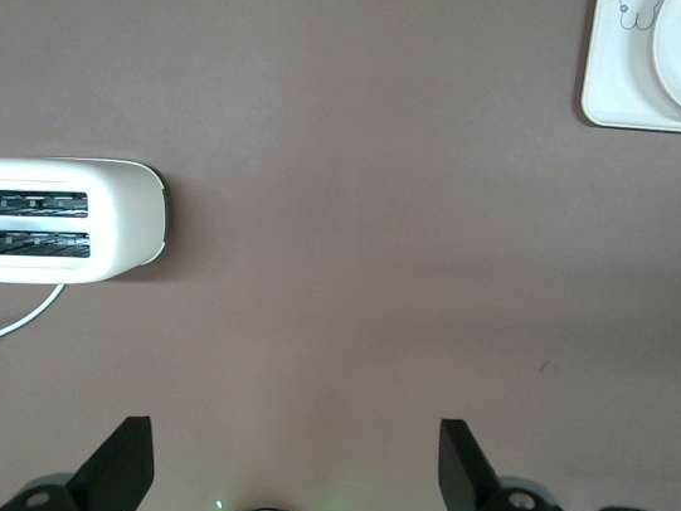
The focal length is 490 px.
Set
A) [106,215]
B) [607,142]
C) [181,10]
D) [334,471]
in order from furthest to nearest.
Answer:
[334,471], [607,142], [181,10], [106,215]

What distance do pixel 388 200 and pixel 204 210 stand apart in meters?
0.246

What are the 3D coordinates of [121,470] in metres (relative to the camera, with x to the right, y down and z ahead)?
(-0.058, 0.057, 0.126)

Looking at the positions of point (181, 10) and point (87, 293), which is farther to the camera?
point (87, 293)

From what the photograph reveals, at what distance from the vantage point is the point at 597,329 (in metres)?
0.696

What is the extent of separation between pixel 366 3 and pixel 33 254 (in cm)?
49.2

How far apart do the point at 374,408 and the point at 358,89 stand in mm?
441

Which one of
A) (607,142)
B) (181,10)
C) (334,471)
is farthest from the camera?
(334,471)

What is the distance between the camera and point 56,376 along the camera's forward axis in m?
0.678

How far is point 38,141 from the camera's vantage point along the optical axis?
0.627m

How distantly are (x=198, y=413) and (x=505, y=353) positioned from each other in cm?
44.9

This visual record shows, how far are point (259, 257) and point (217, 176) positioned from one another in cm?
12.1

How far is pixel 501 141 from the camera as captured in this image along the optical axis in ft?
2.137

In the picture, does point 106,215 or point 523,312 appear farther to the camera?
point 523,312

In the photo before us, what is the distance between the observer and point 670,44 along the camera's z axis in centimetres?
63.6

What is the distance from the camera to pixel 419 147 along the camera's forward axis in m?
0.648

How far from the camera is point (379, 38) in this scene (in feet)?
2.052

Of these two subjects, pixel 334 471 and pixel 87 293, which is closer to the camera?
pixel 87 293

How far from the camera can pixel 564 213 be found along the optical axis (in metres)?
0.669

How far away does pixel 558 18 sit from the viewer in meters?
0.631

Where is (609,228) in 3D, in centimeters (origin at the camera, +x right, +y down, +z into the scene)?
(36.8, -3.7, 67.5)

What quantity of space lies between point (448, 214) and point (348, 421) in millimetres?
327

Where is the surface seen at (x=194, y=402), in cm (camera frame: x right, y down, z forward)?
(-21.0, 21.1, 69.1)
